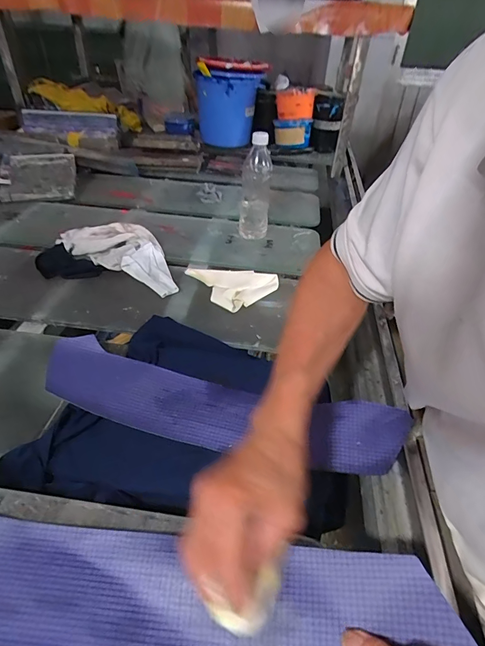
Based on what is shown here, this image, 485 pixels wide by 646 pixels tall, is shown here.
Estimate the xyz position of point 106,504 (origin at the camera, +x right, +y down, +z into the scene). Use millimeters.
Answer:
(-134, 179, 368)

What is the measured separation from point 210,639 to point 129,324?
403 millimetres

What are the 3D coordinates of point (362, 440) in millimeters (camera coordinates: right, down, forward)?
(132, 129, 412)

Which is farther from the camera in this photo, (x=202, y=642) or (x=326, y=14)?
(x=326, y=14)

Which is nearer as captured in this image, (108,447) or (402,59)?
(108,447)

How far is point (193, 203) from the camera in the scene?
35.27 inches

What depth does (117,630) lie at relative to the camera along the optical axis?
0.963 ft

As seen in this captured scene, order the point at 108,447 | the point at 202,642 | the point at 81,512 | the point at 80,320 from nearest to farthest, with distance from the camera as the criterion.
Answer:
the point at 202,642 < the point at 81,512 < the point at 108,447 < the point at 80,320

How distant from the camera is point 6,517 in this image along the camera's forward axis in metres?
0.35

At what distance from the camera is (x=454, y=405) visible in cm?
25.3

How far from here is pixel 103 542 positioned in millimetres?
336

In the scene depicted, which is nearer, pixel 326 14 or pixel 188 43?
pixel 326 14

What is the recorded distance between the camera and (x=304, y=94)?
1002mm

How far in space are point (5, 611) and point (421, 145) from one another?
468 mm

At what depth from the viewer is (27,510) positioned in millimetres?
358

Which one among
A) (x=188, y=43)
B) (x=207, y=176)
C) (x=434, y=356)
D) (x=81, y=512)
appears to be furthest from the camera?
(x=188, y=43)

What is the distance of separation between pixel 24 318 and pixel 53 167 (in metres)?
0.52

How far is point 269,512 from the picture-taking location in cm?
26.4

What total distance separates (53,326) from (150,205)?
1.450 feet

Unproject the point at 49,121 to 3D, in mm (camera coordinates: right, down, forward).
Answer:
(-585, -613, 1140)

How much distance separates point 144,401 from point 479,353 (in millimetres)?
360

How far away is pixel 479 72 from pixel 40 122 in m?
1.27

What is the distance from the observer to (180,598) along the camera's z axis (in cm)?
30.5
